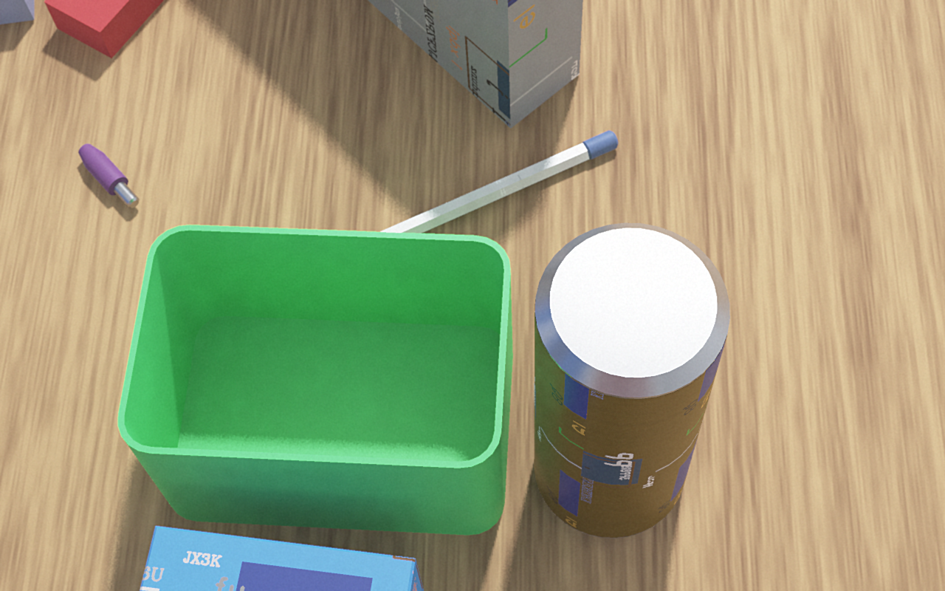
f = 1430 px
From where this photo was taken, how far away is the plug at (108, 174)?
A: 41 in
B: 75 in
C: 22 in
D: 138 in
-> C
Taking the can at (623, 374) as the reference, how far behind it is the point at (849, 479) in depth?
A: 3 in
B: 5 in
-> B
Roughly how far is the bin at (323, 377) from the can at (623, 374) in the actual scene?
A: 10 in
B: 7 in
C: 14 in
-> B
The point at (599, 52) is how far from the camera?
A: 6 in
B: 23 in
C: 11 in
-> B
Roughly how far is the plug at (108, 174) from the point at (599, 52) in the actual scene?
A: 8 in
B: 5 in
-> A
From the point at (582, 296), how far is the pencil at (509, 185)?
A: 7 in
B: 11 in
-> A
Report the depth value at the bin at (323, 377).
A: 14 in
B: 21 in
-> B
